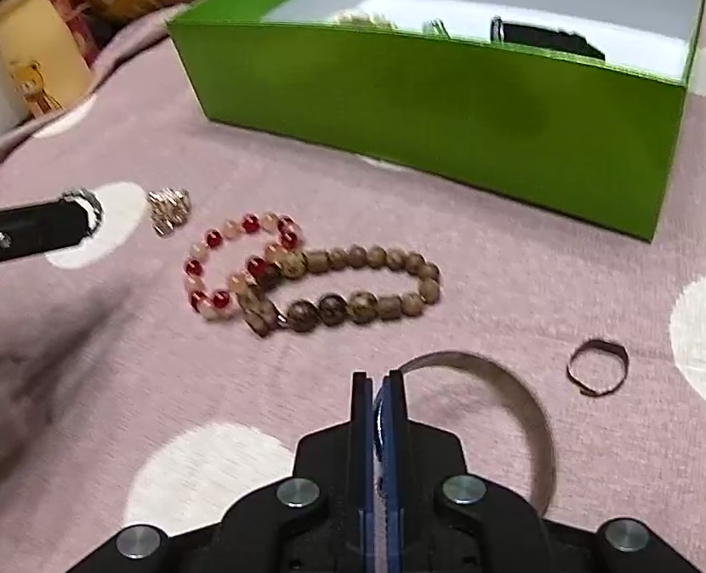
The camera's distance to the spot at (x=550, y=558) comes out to 63 mm.
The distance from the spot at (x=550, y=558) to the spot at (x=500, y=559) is 7 mm.
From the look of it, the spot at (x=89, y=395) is 202 mm from the camera.
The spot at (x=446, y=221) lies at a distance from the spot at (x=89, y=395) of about 172 mm.
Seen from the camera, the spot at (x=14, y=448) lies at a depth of 191 mm.
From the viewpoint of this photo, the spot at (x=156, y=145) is 318 mm away.
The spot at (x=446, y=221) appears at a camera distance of 220 mm.
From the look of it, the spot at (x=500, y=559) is 64 mm from the camera.
